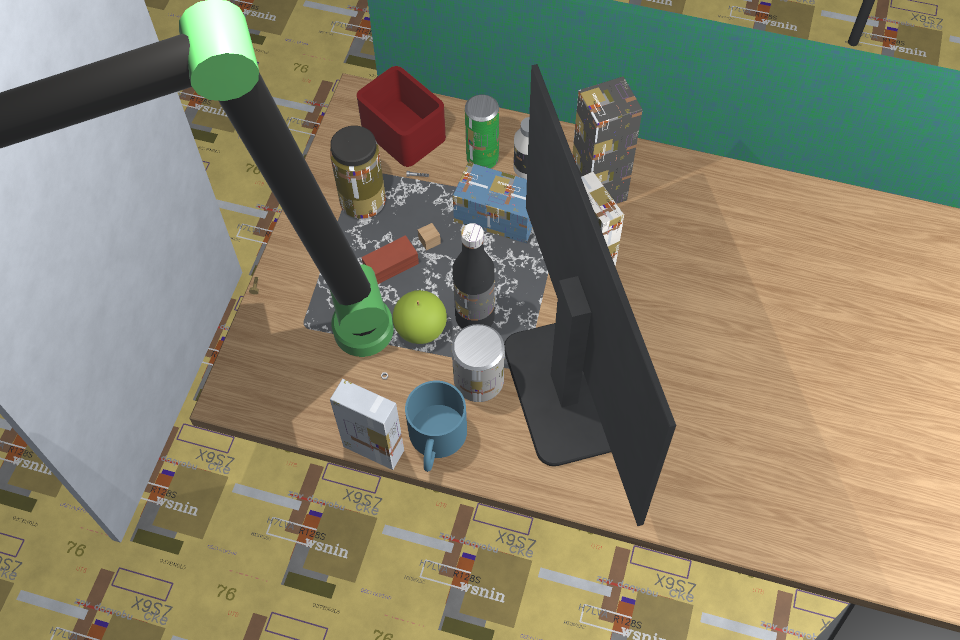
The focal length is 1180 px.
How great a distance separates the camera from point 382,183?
1.845m

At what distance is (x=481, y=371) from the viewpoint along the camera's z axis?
5.355ft

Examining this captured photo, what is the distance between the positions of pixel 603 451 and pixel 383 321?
0.366 meters

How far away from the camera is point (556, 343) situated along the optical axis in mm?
1623

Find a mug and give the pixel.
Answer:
[436, 418]

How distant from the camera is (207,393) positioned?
5.694 feet

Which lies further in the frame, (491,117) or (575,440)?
(491,117)

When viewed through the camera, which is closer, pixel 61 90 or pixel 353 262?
pixel 61 90

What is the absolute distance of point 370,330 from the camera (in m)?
1.709

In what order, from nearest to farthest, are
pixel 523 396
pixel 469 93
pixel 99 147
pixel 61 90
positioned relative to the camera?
1. pixel 61 90
2. pixel 523 396
3. pixel 99 147
4. pixel 469 93

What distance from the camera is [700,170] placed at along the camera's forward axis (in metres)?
1.921

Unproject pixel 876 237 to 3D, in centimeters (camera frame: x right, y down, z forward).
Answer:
(62.4, -13.0, 185.4)

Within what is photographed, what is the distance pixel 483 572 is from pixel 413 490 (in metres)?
0.236

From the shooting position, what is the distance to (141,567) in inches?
97.32

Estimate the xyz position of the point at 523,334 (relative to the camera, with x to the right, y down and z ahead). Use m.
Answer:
(0.065, 0.022, 1.766)

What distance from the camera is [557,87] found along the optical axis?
7.086 feet

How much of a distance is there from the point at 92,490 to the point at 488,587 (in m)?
0.818

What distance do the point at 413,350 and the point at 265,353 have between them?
222 mm

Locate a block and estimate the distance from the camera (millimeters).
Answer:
(429,236), 1833 millimeters
